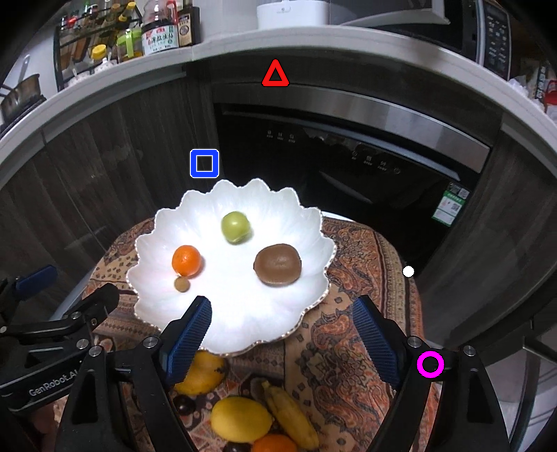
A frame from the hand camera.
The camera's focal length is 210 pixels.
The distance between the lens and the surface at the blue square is 22.6 in.
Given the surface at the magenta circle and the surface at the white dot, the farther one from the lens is the surface at the white dot.
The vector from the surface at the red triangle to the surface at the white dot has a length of 17.1 in.
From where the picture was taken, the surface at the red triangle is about 12.5 in away.
